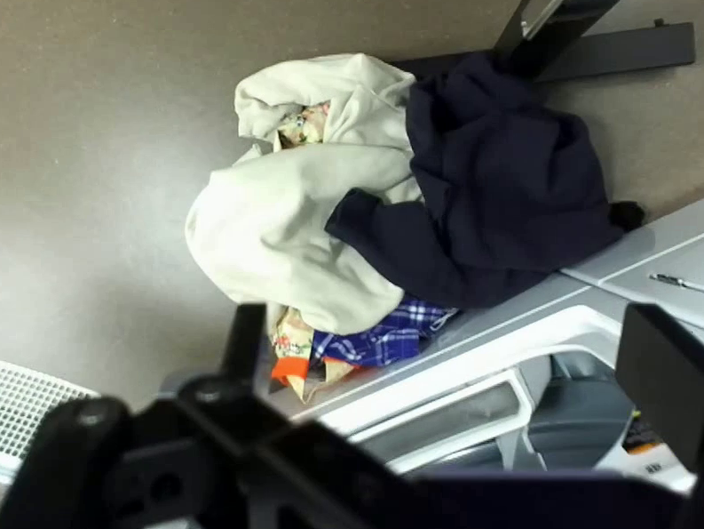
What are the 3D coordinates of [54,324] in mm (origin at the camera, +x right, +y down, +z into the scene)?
(-629, 128, 1349)

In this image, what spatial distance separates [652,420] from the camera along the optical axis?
0.15m

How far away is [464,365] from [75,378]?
87.7 centimetres

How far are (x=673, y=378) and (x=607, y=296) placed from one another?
0.78 m

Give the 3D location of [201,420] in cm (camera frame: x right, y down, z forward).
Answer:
(-2.5, 2.6, 10.7)

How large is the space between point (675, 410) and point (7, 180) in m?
1.44

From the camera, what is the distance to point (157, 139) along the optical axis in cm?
130.0

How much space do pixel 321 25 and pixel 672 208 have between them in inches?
29.46

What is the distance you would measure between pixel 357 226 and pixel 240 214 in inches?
6.86

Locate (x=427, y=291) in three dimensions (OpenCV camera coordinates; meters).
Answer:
(0.113, 0.040, 0.989)

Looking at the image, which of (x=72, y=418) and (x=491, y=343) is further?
(x=491, y=343)

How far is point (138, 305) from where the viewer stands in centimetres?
133.4

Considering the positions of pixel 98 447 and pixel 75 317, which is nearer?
pixel 98 447

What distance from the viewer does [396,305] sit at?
0.99 m

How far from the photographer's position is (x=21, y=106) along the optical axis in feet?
4.29

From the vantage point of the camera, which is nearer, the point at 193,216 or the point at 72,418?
the point at 72,418

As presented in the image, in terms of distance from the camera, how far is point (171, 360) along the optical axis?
1341 millimetres

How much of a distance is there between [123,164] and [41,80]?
24.4 centimetres

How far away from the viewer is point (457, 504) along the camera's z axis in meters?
0.09

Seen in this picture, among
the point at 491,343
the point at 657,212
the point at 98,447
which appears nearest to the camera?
the point at 98,447

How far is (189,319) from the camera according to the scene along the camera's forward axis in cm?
133.0

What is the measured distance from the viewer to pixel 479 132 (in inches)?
39.88

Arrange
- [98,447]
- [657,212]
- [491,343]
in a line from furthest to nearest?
[657,212], [491,343], [98,447]
